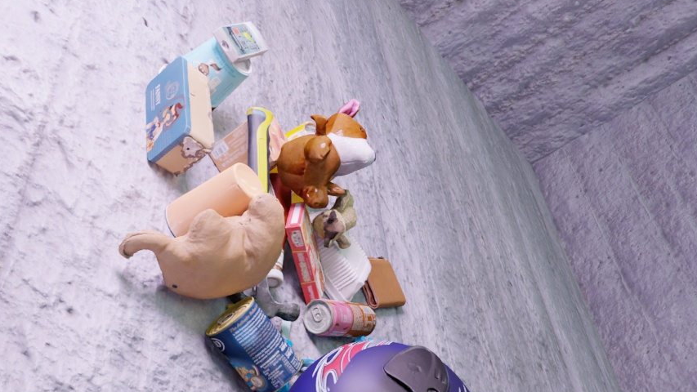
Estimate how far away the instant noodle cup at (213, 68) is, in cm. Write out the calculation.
Opposite edges: (203, 42), (233, 91)
Real size ≈ 9.1 cm
Size in pixels = √((233 − 203)² + (91 − 42)²) = 57 px
Focal length ≈ 750 px
Distance from the camera = focal length × real size ÷ size in pixels = 750 × 9.1 ÷ 57 = 119.7 cm
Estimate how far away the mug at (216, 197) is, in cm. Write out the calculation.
Opposite edges: (169, 230), (258, 177)
Real size ≈ 14.0 cm
Size in pixels = √((258 − 169)² + (230 − 177)²) = 104 px
Distance from the camera = focal length × real size ÷ size in pixels = 750 × 14.0 ÷ 104 = 101.0 cm
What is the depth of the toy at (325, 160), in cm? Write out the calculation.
Opposite edges: (358, 104), (281, 184)
Real size ≈ 17.7 cm
Size in pixels = √((358 − 281)² + (184 − 104)²) = 111 px
Distance from the camera = focal length × real size ÷ size in pixels = 750 × 17.7 ÷ 111 = 119.6 cm
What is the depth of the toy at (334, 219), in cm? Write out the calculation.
Opposite edges: (345, 190), (345, 248)
Real size ≈ 9.8 cm
Size in pixels = 248 − 190 = 58 px
Distance from the camera = focal length × real size ÷ size in pixels = 750 × 9.8 ÷ 58 = 126.7 cm
